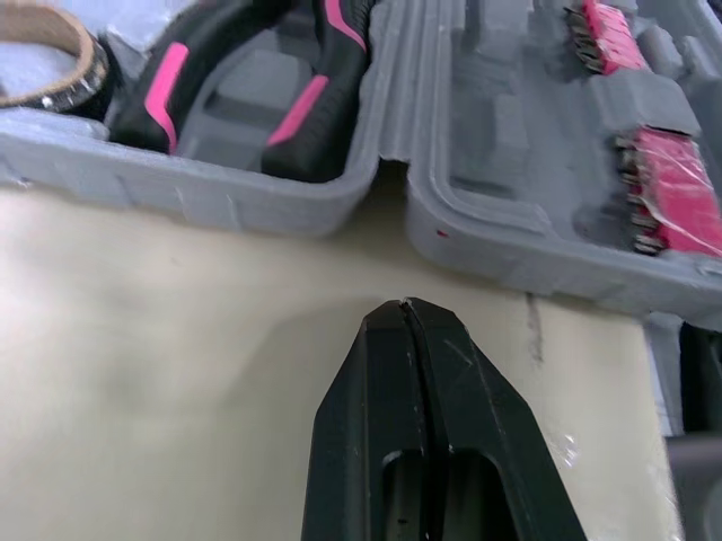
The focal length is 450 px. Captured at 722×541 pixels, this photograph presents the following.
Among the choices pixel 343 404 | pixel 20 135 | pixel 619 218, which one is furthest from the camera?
pixel 619 218

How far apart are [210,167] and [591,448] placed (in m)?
0.102

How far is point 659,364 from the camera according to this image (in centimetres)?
10.9

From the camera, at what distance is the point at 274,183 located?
0.094 m

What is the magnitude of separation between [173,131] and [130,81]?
2.5cm

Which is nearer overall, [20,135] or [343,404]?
[343,404]

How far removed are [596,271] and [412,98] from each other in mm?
60

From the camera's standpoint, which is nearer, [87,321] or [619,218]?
[87,321]

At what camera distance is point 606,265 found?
99mm

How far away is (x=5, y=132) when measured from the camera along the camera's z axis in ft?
0.300

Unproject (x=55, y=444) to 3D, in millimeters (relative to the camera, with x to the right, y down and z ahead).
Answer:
(-61, 33, 86)

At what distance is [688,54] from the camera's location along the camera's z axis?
0.531ft

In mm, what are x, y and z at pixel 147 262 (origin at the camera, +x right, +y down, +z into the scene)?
(-52, -3, 105)

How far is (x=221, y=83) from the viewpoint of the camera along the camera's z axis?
0.409 feet

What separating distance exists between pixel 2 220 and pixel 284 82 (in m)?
0.080

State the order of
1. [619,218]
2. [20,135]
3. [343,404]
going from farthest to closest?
[619,218]
[20,135]
[343,404]

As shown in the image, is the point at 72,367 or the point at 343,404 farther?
the point at 72,367

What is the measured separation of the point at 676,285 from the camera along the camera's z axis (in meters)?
0.100

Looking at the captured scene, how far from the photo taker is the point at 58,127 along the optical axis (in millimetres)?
97

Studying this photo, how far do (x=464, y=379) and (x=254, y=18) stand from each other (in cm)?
12.7

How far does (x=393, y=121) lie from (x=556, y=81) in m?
0.079

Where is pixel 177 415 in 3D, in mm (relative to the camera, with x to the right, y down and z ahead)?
(-38, 29, 90)

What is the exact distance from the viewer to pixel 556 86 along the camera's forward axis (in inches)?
5.89
